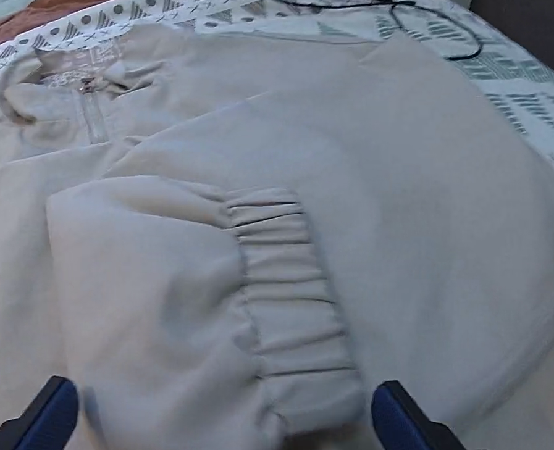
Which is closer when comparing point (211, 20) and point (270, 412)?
point (270, 412)

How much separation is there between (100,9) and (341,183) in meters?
0.43

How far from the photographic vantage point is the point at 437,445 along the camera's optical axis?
0.239 feet

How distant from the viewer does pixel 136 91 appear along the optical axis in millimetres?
284

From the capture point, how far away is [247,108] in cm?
27.3

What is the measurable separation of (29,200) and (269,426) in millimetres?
195

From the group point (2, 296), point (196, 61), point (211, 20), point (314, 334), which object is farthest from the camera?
point (211, 20)

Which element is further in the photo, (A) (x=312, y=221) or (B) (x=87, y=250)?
(A) (x=312, y=221)

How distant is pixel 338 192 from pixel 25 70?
31.4 centimetres

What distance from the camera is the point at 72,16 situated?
16.07 inches

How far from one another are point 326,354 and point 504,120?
29.8 cm

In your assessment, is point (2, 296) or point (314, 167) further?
point (314, 167)

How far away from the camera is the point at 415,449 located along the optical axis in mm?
78

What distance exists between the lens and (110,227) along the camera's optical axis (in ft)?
0.50

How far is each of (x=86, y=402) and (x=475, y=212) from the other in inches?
9.20

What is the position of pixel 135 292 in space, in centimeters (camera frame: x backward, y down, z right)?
(-13.2, 2.4, -5.2)

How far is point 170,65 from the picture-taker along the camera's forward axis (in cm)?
30.7

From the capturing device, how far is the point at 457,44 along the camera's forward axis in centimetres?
41.6

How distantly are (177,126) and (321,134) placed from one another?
0.325 feet

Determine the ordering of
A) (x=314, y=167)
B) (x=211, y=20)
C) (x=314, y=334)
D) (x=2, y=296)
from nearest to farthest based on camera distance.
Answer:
(x=314, y=334) → (x=2, y=296) → (x=314, y=167) → (x=211, y=20)

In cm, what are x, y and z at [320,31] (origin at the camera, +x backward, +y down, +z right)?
(-39.4, -22.3, 5.6)

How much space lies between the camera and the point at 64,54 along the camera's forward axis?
1.108ft

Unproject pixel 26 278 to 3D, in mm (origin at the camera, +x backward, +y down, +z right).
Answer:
(-169, 25, -133)
